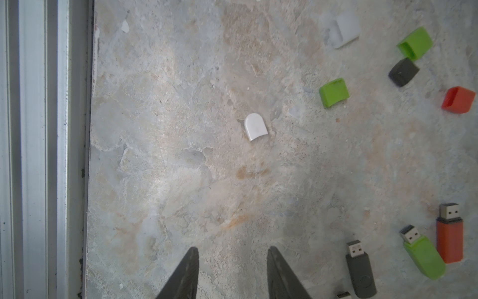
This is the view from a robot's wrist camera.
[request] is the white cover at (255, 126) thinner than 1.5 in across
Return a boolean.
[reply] true
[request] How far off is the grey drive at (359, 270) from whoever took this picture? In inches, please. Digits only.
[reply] 6.3
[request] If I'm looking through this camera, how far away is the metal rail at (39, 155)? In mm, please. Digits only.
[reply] 146
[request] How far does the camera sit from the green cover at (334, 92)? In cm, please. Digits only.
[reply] 14.3
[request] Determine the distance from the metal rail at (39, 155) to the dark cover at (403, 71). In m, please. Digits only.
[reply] 0.320
